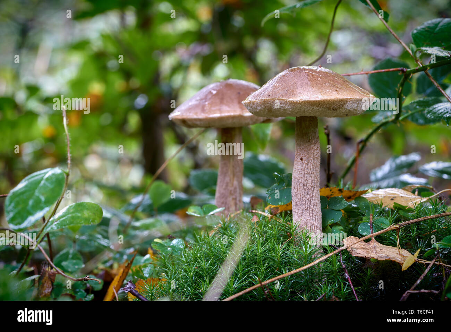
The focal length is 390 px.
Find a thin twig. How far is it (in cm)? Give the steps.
Location: (66, 175)
Edges: (38, 238), (65, 109)
Span in the image = √((65 - 38)² + (238 - 109)²) = 132 px
True span ≈ 10.8 cm
Distance from the camera = focal length × true span / span in the image = 390 × 10.8 / 132 = 31.9 cm
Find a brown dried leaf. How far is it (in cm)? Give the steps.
Location: (375, 250)
Edges: (344, 243), (413, 256)
Span in the image = √((413 - 344)² + (256 - 243)²) = 70 px
True span ≈ 5.2 cm
Distance from the camera = focal length × true span / span in the image = 390 × 5.2 / 70 = 29.0 cm
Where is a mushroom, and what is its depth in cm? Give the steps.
Location: (306, 109)
Edges: (305, 227), (309, 66)
Span in the image = √((309 - 305)² + (227 - 66)²) = 161 px
True span ≈ 12.5 cm
Distance from the camera = focal length × true span / span in the image = 390 × 12.5 / 161 = 30.3 cm
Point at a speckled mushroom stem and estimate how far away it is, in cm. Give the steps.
Location: (306, 176)
Edges: (306, 116), (306, 228)
Span in the image = 228 - 116 = 112 px
True span ≈ 9.4 cm
Distance from the camera = focal length × true span / span in the image = 390 × 9.4 / 112 = 32.7 cm
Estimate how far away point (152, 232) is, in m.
0.449
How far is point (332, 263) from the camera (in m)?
0.292
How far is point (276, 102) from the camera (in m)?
0.288
